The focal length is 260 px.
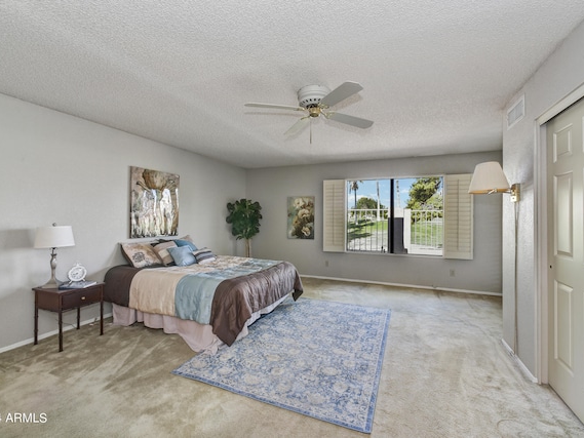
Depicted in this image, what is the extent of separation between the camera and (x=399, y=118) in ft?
11.1

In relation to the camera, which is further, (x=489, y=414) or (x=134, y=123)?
(x=134, y=123)

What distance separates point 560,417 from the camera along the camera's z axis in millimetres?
1800

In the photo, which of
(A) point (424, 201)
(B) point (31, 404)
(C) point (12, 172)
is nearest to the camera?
(B) point (31, 404)

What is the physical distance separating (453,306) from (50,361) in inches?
207

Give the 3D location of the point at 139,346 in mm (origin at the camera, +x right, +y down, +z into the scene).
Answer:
(-1679, 1403, 2976)

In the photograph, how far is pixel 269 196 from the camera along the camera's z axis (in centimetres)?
683

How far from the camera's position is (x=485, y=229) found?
16.0 ft

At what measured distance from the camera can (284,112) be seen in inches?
126

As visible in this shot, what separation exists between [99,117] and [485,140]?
5754 millimetres

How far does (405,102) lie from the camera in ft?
9.56

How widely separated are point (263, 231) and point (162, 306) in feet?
12.7

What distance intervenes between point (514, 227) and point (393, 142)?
2354mm

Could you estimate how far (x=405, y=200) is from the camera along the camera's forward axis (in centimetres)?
553

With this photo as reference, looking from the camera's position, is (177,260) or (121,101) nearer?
(121,101)

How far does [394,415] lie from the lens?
187cm

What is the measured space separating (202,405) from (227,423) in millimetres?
292

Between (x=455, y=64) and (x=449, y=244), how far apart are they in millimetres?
3784

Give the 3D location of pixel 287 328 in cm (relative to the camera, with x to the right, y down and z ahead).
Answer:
(-4, 140, 337)

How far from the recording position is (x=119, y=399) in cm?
210

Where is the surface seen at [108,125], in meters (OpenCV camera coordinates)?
(-2.59, -1.33, 3.84)

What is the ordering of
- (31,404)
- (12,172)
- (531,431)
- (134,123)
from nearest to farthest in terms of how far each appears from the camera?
(531,431)
(31,404)
(12,172)
(134,123)

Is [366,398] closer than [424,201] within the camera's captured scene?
Yes
